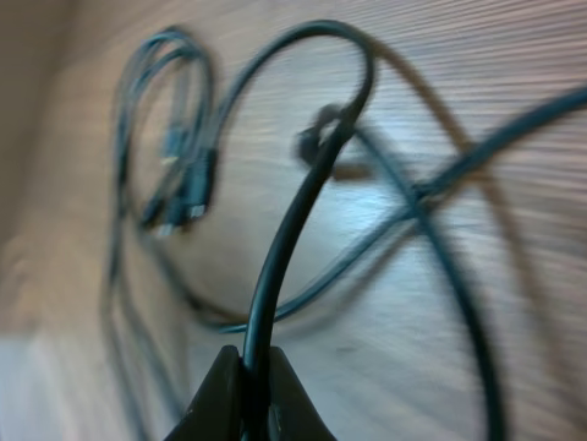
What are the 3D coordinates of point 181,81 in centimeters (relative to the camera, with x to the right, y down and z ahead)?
(-9.0, -11.1, 30.8)

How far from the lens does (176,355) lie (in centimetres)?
24.0

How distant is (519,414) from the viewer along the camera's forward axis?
12.1cm

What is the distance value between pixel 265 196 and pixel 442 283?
103mm

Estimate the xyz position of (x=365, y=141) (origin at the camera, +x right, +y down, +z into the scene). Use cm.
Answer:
(3.0, -3.4, 17.6)

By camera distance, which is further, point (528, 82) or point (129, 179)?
point (129, 179)

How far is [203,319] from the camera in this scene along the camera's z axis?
229 mm

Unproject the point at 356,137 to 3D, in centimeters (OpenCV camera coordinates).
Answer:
(2.7, -3.7, 17.9)

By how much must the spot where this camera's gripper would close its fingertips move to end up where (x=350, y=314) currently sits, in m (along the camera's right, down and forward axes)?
(0.032, 0.004, 0.070)

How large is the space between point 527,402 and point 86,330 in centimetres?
34.1

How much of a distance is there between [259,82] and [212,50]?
74mm

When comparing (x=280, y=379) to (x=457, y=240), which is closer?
(x=280, y=379)

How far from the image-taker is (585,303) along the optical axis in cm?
11.6

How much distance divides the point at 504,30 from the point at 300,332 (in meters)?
0.141

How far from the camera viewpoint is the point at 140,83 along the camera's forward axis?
366mm

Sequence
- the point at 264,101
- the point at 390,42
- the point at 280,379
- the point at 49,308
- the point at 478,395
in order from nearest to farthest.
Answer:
1. the point at 280,379
2. the point at 478,395
3. the point at 390,42
4. the point at 264,101
5. the point at 49,308

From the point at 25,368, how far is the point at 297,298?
1.458 ft

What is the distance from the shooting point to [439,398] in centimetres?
13.6

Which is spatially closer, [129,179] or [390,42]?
[390,42]

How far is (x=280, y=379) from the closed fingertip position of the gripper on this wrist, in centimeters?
2.3

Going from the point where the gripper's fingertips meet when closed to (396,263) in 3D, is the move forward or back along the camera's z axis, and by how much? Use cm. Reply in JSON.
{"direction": "forward", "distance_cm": 6.1}

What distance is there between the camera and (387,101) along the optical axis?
0.173 meters

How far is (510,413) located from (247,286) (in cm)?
12.5

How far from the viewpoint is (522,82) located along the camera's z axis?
0.455 ft

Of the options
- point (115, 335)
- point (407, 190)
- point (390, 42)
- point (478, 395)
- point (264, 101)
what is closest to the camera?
point (478, 395)

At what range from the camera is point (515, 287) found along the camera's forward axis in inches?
5.05

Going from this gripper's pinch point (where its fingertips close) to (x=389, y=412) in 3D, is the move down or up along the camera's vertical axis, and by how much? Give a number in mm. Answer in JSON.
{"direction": "down", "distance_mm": 34}
